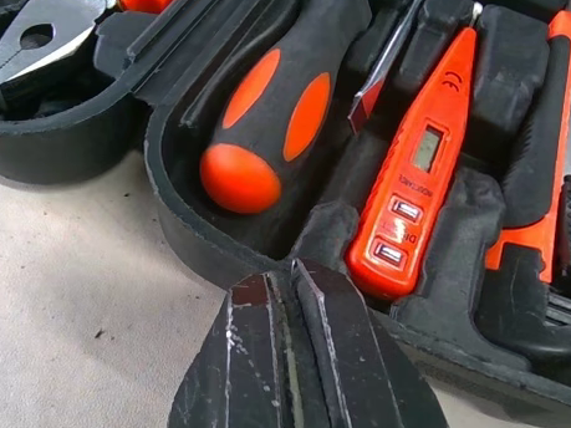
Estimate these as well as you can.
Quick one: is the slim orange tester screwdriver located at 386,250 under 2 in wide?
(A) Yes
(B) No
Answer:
A
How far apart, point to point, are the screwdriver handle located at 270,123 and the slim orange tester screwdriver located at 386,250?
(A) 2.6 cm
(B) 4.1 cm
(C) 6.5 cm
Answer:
B
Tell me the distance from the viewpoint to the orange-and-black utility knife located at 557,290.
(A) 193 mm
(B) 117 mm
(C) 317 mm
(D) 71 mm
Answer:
B
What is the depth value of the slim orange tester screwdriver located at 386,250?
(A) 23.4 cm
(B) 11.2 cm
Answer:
B
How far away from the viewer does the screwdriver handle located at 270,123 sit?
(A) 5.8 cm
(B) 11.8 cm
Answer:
B
